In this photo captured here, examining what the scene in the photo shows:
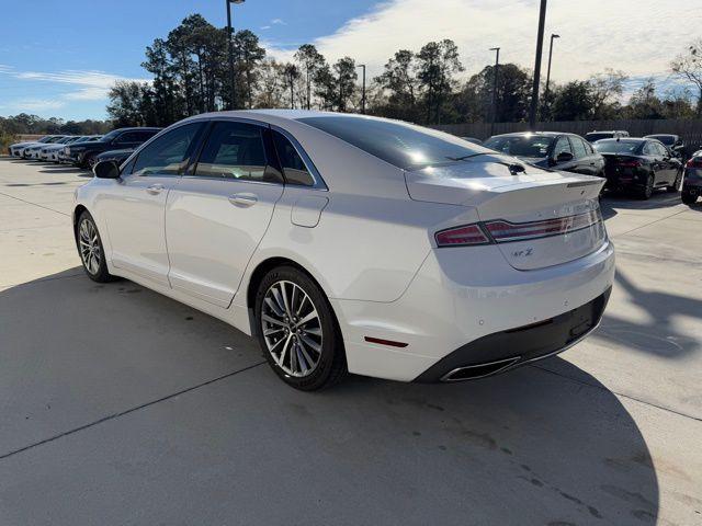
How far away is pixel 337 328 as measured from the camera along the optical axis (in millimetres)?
2814

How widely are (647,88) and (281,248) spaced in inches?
2725

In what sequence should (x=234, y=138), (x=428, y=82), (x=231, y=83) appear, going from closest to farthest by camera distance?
(x=234, y=138) → (x=231, y=83) → (x=428, y=82)

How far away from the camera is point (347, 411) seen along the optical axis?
2961mm

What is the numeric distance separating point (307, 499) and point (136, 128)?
20577 millimetres

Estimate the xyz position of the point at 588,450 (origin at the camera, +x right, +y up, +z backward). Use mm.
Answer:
(1175, -930, -2613)

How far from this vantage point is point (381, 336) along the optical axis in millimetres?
2588

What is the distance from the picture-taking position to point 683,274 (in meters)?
5.75

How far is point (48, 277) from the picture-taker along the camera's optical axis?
5.54m

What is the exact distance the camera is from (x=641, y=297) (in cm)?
497

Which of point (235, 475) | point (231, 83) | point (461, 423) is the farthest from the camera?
point (231, 83)

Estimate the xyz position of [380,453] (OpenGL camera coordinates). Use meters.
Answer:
(0.14, -0.93, -2.59)

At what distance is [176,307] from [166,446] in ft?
7.09

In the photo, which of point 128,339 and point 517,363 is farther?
point 128,339

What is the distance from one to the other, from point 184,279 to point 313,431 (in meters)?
1.63

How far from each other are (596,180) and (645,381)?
4.35ft

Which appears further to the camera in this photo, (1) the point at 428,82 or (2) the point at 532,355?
(1) the point at 428,82

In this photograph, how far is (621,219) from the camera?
9.45m

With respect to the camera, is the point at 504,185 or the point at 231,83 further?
the point at 231,83

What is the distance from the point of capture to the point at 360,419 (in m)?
2.89

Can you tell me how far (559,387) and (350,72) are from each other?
67903 mm

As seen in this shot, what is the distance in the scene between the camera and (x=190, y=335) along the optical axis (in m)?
4.00

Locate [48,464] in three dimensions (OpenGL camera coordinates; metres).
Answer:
(-1.41, -0.94, -2.46)
